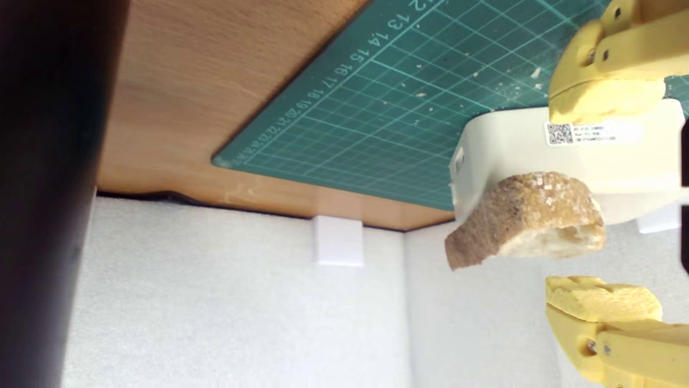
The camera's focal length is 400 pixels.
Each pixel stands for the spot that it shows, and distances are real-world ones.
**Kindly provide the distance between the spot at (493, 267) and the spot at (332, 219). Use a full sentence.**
The estimated distance from the spot at (332, 219) to the spot at (493, 267) is 22.3 cm.

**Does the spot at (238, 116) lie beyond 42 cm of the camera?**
No

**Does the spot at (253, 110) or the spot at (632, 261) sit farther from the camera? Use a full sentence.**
For the spot at (253, 110) versus the spot at (632, 261), the deeper object is the spot at (632, 261).

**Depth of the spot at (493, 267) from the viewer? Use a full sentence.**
Relative to the camera, the spot at (493, 267) sits at a depth of 51.7 cm.

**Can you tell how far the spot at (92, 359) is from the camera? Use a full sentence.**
The depth of the spot at (92, 359) is 37.4 cm.

